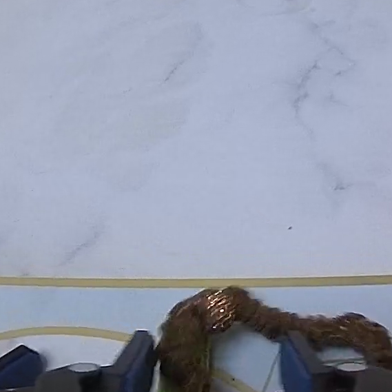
### What's the z-distance of the white marble table at [222, 72] from the camera?
0.248 metres

### please estimate depth for pixel [366, 218]
0.197 metres

### More than 0.1 metres between the camera and pixel [13, 200]?
yes

### Compute the norm of the vector from pixel [182, 130] to the white marble table at [222, 72].
0.039 metres

### Range to pixel [380, 13]?
0.252 metres

### Tell me how far into the scene pixel [8, 297] sits, measured from the camera.
0.207 metres

### how far away is pixel [37, 89] from the camera in this shot
0.267 metres

